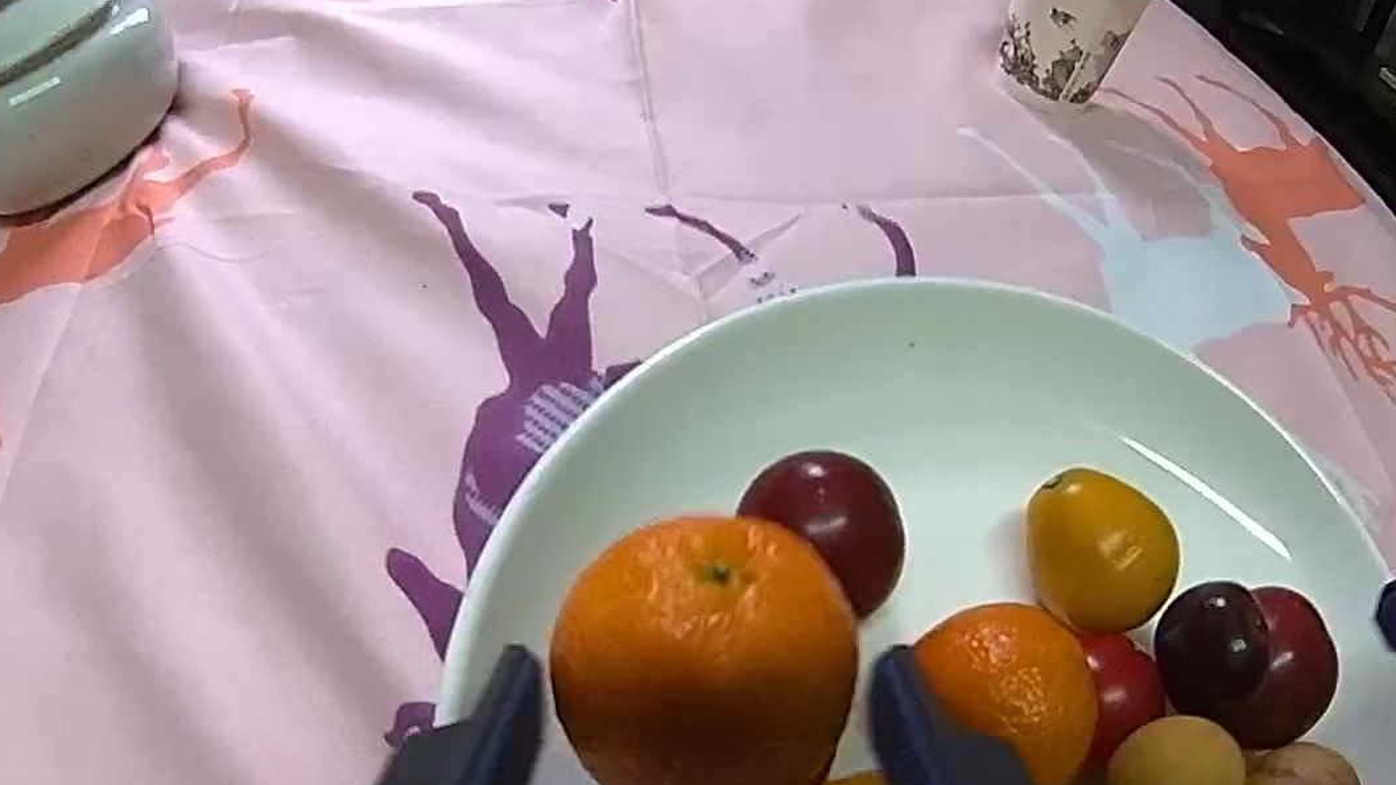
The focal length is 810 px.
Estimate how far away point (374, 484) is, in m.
0.207
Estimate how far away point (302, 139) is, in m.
0.295
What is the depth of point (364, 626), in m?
0.182
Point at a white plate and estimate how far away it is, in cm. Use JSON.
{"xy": [963, 395], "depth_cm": 22.3}
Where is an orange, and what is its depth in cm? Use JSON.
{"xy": [706, 639], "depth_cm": 10.3}
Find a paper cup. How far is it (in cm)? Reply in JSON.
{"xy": [1081, 1], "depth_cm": 30.3}
